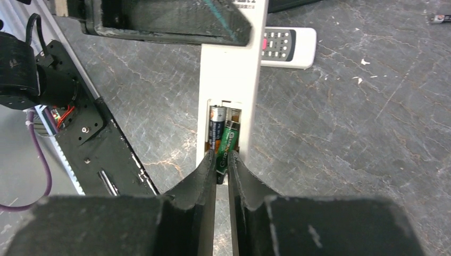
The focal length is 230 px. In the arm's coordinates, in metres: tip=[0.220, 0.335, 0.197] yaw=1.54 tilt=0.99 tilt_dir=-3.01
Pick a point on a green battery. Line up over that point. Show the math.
Green battery: at (231, 133)
Spot straight below the gripper: (222, 154)
Error right in the image ≈ 0.007 m
Error up in the image ≈ 0.013 m
Image right, in the arm's axes = (cos(yaw), sin(yaw)) = (cos(1.54), sin(1.54)) = (0.031, 1.000)
Image up, in the arm's axes = (-sin(yaw), cos(yaw)) = (-1.000, 0.031)
Move = error right × image right + error up × image up = 0.007 × (0.031, 1.000) + 0.013 × (-1.000, 0.031) = (-0.013, 0.007) m
Target = tip + move = (0.220, 0.335) + (-0.013, 0.007) = (0.207, 0.342) m
Distance to move = √((-0.013)² + 0.007²) = 0.015 m
Already lined up (within 0.02 m)? 0.015 < 0.02, so yes
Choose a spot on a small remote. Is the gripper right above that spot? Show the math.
Small remote: at (289, 50)
Spot straight below the gripper: (222, 154)
Error right in the image ≈ 0.052 m
Error up in the image ≈ 0.136 m
Image right, in the arm's axes = (cos(yaw), sin(yaw)) = (cos(1.54), sin(1.54)) = (0.031, 1.000)
Image up, in the arm's axes = (-sin(yaw), cos(yaw)) = (-1.000, 0.031)
Move = error right × image right + error up × image up = 0.052 × (0.031, 1.000) + 0.136 × (-1.000, 0.031) = (-0.134, 0.056) m
Target = tip + move = (0.220, 0.335) + (-0.134, 0.056) = (0.086, 0.391) m
Distance to move = √((-0.134)² + 0.056²) = 0.145 m
Lined up (within 0.02 m)? 0.145 ≥ 0.02, so no
